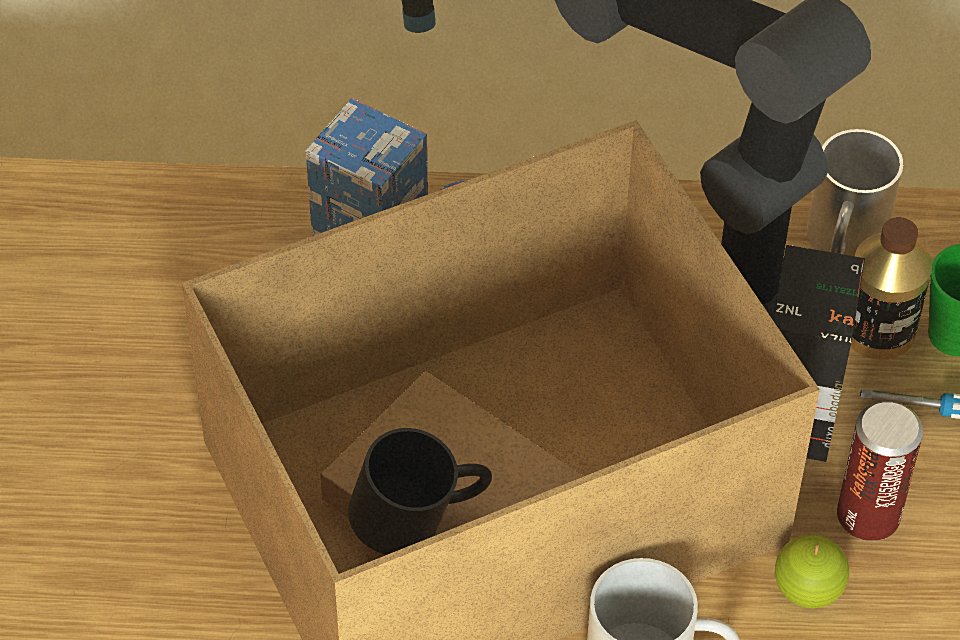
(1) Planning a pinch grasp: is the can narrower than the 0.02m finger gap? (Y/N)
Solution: N.
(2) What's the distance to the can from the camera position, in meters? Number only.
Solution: 2.00
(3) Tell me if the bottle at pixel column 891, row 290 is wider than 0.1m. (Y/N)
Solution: N.
